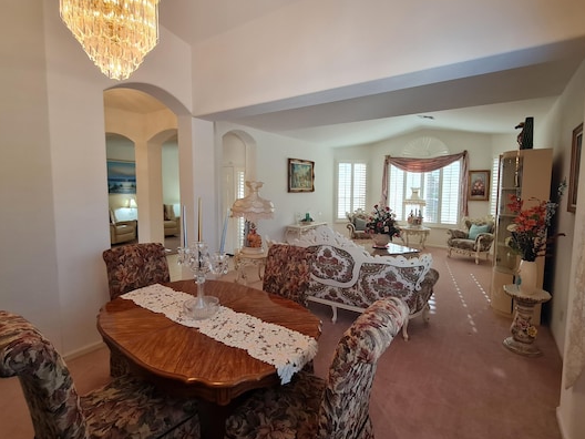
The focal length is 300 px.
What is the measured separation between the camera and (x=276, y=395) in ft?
4.92

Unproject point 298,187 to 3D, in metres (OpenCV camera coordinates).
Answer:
(0.15, -0.75, 6.92)

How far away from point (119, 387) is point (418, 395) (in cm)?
197

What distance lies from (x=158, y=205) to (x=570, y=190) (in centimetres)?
617

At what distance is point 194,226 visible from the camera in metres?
4.94

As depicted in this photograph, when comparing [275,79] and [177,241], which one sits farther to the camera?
[177,241]

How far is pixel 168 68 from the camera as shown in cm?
324

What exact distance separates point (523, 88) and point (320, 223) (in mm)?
5047

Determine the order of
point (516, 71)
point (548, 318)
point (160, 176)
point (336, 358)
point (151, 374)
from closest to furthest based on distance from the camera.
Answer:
point (336, 358) < point (151, 374) < point (516, 71) < point (548, 318) < point (160, 176)

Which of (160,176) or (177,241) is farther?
(177,241)

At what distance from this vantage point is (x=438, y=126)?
7165mm

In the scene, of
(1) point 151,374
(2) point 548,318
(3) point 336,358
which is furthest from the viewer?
(2) point 548,318

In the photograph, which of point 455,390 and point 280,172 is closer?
point 455,390

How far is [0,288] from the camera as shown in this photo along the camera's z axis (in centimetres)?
253

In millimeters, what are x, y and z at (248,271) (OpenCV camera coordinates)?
(-762, 891, 5261)

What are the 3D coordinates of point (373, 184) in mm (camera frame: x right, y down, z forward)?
(2394, -1039, 8680)

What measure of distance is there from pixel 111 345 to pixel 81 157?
1.91 metres

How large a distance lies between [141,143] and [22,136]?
343cm

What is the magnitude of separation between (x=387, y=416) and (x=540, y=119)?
549cm

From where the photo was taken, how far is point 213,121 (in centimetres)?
382

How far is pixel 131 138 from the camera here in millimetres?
5691

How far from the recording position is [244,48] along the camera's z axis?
9.94 ft

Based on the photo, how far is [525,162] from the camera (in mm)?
3377
